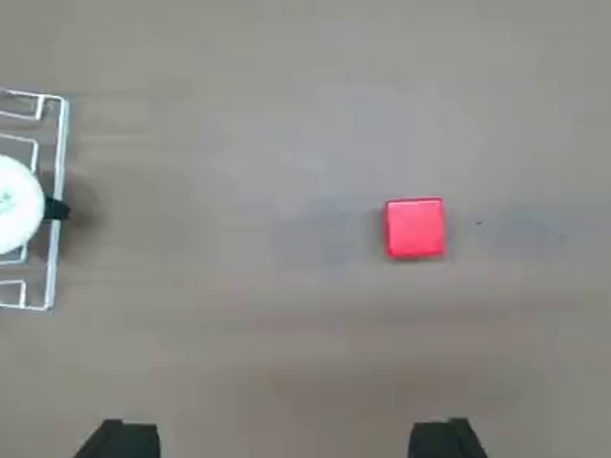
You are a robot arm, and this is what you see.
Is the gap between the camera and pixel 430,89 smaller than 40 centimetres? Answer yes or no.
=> No
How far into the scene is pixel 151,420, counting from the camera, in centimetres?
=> 63.6 centimetres
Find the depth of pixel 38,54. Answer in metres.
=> 0.638 metres
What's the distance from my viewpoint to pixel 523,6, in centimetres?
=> 60.1 centimetres
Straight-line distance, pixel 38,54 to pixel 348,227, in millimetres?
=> 378 millimetres
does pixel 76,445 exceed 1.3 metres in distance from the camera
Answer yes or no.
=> No
